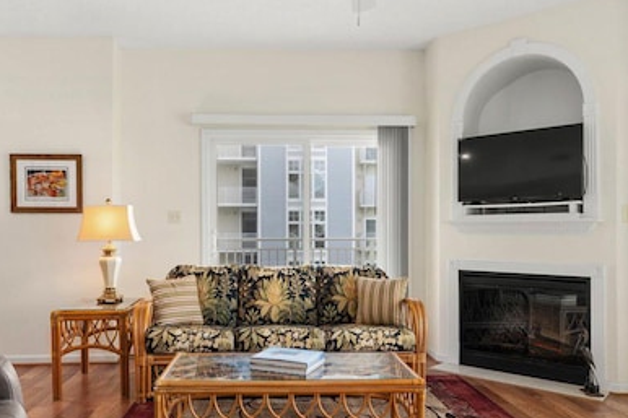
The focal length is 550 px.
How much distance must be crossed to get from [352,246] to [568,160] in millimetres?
1866

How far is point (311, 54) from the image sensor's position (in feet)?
16.4

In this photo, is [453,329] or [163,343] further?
[453,329]

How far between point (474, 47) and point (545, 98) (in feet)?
2.23

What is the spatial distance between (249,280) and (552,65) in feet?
9.29

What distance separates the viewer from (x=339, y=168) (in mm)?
5127

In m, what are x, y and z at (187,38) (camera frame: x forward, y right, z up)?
(4.56, -1.05, 1.39)

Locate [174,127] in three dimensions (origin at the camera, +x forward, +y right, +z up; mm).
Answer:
(4794, -1227, 707)

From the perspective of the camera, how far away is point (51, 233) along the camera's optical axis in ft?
14.3

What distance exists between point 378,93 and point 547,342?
96.5 inches

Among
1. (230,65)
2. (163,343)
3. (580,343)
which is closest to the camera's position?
(163,343)

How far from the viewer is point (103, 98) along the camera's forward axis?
14.7 ft

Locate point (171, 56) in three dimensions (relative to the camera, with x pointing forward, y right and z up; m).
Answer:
(4.82, -1.25, 1.33)

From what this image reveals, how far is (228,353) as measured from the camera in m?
3.10

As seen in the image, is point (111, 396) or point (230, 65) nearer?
point (111, 396)

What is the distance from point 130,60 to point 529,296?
3786 millimetres

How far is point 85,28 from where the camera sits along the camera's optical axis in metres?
4.28

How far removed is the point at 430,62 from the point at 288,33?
1.27m

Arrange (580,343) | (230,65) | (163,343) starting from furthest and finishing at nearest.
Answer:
(230,65) > (580,343) > (163,343)

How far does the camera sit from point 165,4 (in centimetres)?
390

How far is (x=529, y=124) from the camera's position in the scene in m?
4.69

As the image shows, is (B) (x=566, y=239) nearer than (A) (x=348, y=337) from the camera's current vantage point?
No

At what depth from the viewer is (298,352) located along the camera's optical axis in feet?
9.07
